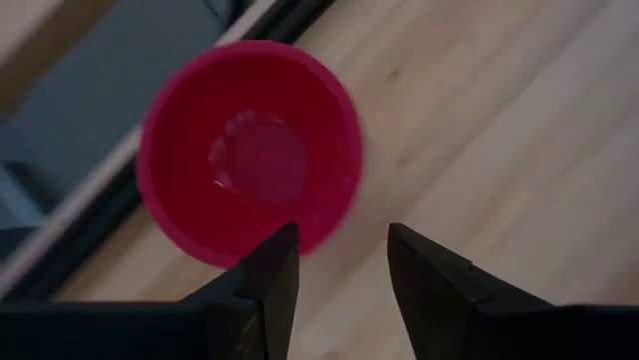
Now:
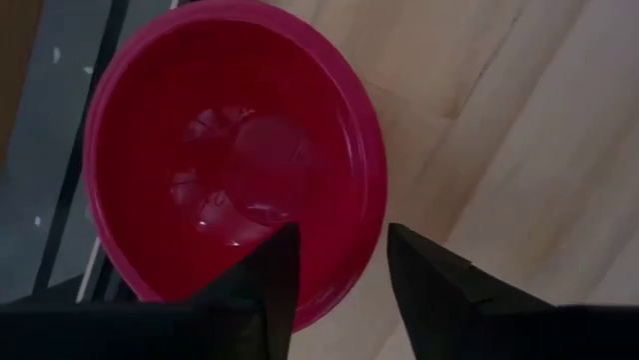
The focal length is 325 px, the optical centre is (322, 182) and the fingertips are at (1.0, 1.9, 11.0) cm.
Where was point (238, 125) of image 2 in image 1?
[259, 125]
